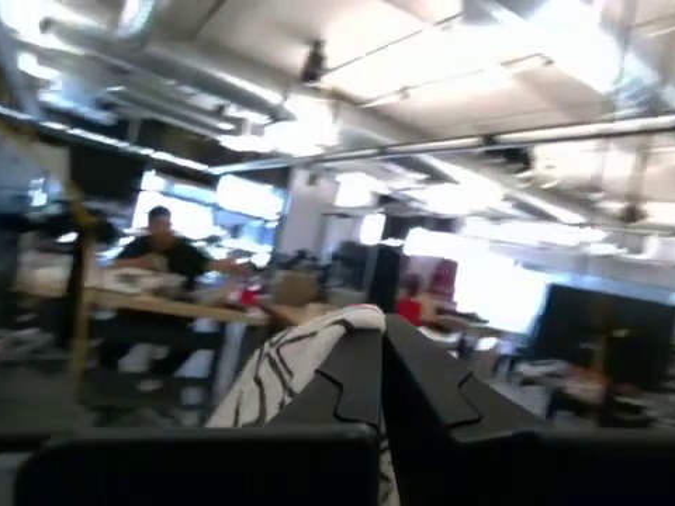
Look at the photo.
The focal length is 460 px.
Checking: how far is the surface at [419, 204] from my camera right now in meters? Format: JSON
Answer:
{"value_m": 4.67}
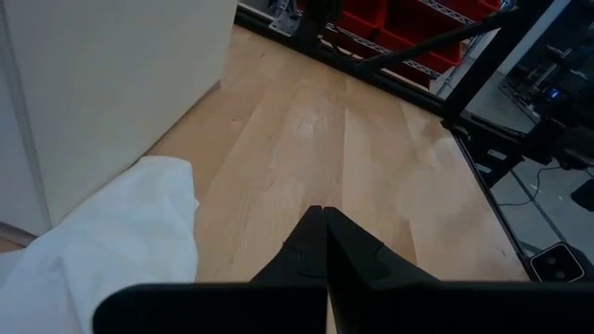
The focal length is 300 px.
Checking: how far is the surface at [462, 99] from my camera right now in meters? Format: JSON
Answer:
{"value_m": 0.67}
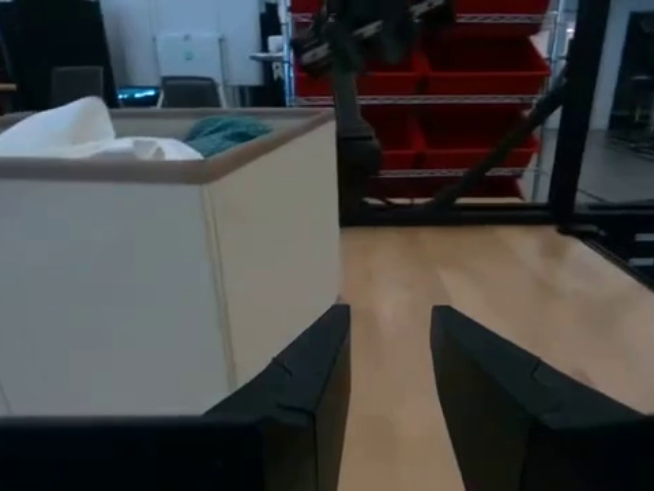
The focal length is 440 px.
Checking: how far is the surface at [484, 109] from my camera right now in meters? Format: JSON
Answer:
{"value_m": 2.11}
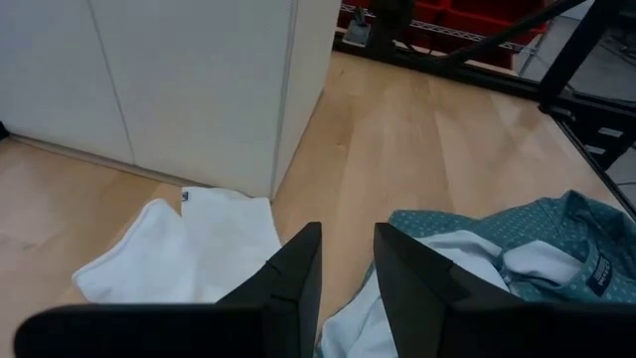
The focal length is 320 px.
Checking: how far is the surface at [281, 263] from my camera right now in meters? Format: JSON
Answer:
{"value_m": 0.07}
